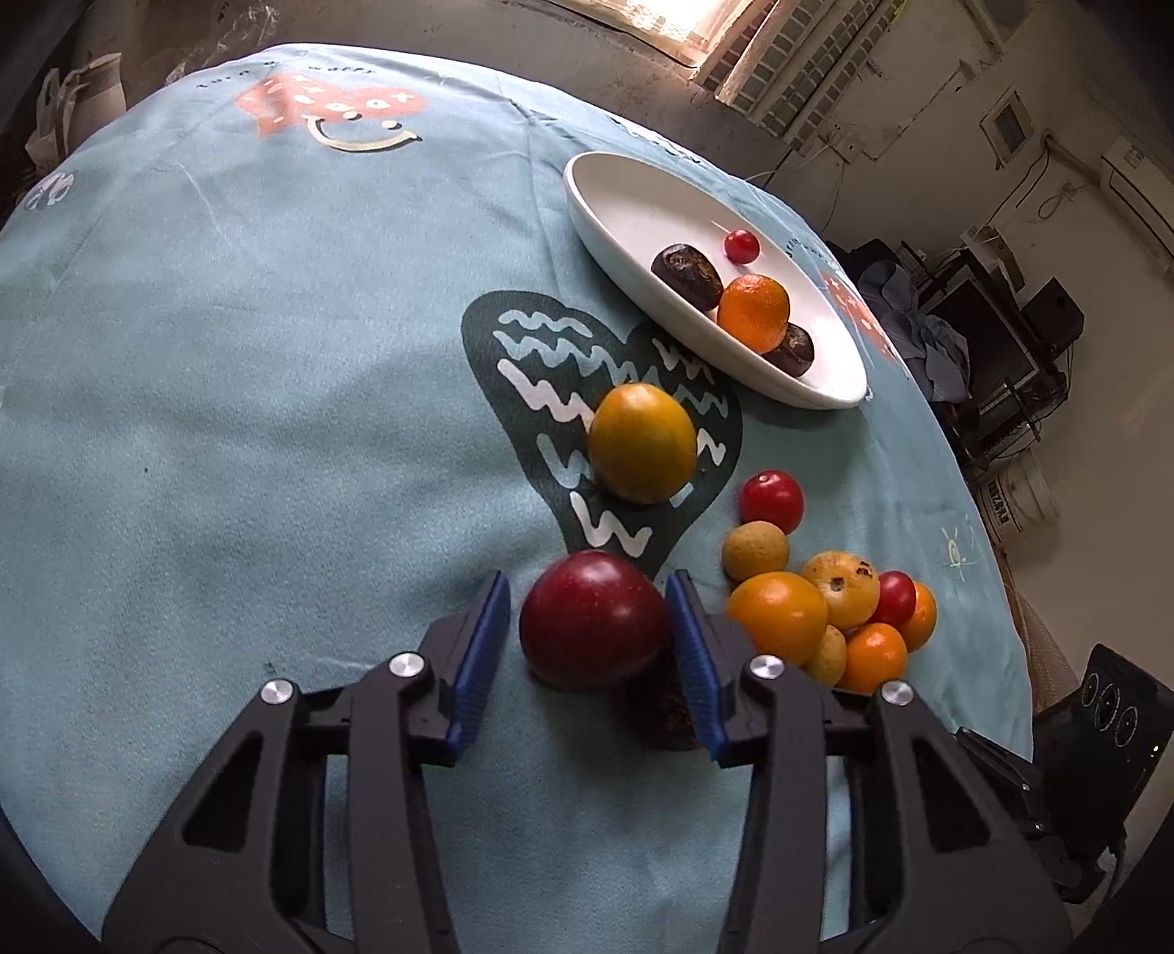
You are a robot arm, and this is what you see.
distance from camera to the light blue cloth at x=257, y=368 in inches? No need to be exact.
4in
i need the depth for the white oval plate at x=632, y=202
In inches, please. No need to be exact.
12in
What depth would a depth sensor at the camera report for the dark red plum at x=593, y=621 in inches? No need to be exact.
4in
The yellow-green fruit at x=643, y=442 less wide than 2in? Reply YES or NO.
YES
Distance of the yellow-green fruit at x=643, y=442 from the lens in inches? No need to be exact.
6in
